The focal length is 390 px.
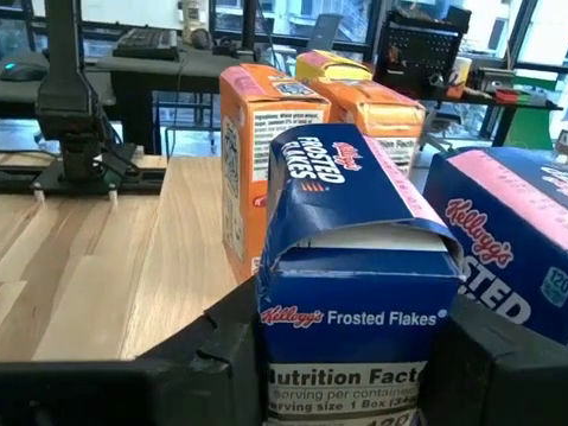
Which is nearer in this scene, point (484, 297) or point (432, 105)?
point (484, 297)

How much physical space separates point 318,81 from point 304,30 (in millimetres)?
3375

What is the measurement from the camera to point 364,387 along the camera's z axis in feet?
0.258

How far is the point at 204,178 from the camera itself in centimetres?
38.8

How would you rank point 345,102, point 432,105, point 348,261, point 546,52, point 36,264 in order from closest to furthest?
point 348,261 < point 345,102 < point 36,264 < point 432,105 < point 546,52

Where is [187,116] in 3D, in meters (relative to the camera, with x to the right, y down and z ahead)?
(-0.867, -0.872, 3.540)

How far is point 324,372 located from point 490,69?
2971 mm

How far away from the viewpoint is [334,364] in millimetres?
75

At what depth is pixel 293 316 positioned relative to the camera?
7.0 centimetres

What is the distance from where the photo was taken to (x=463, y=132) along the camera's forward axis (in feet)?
12.692

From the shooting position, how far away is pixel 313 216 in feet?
0.237

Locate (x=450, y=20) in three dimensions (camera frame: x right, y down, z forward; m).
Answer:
(0.925, -1.071, 2.089)

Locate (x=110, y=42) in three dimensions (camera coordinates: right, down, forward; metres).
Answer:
(-1.354, -1.339, 3.070)

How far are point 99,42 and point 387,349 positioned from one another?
3.589 meters

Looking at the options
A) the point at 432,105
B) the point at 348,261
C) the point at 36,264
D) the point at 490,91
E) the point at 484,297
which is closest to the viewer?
the point at 348,261

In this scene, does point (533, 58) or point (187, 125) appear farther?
point (533, 58)

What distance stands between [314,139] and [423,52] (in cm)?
232.7

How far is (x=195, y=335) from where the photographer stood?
0.067m

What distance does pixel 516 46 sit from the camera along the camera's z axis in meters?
3.701

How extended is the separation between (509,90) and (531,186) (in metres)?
2.974

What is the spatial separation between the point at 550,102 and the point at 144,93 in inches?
104.90

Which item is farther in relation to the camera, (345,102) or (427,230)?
(345,102)

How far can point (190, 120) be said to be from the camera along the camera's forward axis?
11.648 ft
